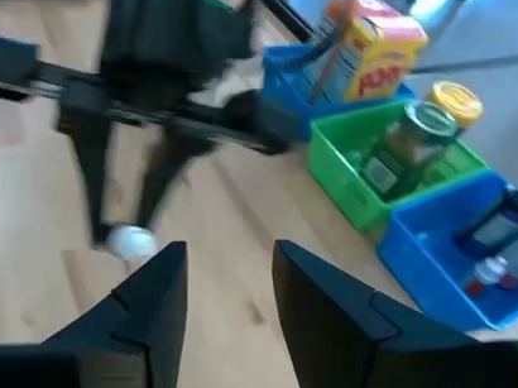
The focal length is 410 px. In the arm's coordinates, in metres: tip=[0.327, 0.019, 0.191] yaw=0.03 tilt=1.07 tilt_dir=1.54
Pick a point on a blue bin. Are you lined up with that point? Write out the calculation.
Blue bin: at (427, 264)
Going straight down, the gripper lands: below the picture
Offset right in the picture ≈ 0.187 m
Offset up in the picture ≈ 0.110 m
Picture right, in the arm's axes = (cos(yaw), sin(yaw)) = (cos(0.03), sin(0.03)) = (1.000, 0.030)
Picture up, in the arm's axes = (-sin(yaw), cos(yaw)) = (-0.030, 1.000)
Move = offset right × picture right + offset up × picture up = 0.187 × (1.000, 0.030) + 0.110 × (-0.030, 1.000) = (0.184, 0.116) m
Target = tip + move = (0.327, 0.019) + (0.184, 0.116) = (0.511, 0.135) m
Length of the move = √(0.184² + 0.116²) = 0.218 m
Lined up (within 0.02 m)? 0.218 ≥ 0.02, so no
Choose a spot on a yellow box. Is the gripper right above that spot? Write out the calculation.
Yellow box: at (374, 56)
Going straight down, the gripper lands: below the picture
Offset right in the picture ≈ 0.173 m
Offset up in the picture ≈ 0.309 m
Picture right, in the arm's axes = (cos(yaw), sin(yaw)) = (cos(0.03), sin(0.03)) = (1.000, 0.030)
Picture up, in the arm's axes = (-sin(yaw), cos(yaw)) = (-0.030, 1.000)
Move = offset right × picture right + offset up × picture up = 0.173 × (1.000, 0.030) + 0.309 × (-0.030, 1.000) = (0.164, 0.314) m
Target = tip + move = (0.327, 0.019) + (0.164, 0.314) = (0.491, 0.333) m
Length of the move = √(0.164² + 0.314²) = 0.354 m
Lined up (within 0.02 m)? 0.354 ≥ 0.02, so no
